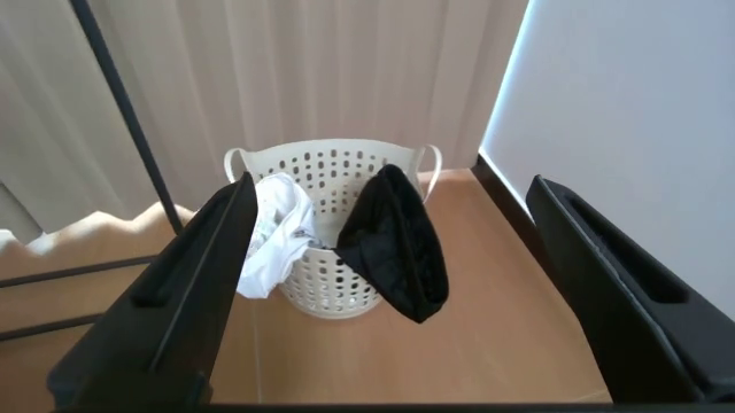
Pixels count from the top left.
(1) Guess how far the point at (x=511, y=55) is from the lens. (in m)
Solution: 1.102m.
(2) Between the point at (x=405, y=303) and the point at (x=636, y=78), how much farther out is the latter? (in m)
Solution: 0.105m.
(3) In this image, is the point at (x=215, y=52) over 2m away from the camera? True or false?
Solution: False.
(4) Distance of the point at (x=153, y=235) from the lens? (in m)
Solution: 1.124m.
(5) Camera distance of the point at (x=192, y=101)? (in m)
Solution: 1.000m.
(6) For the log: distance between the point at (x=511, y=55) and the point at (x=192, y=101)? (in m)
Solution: 0.920m.
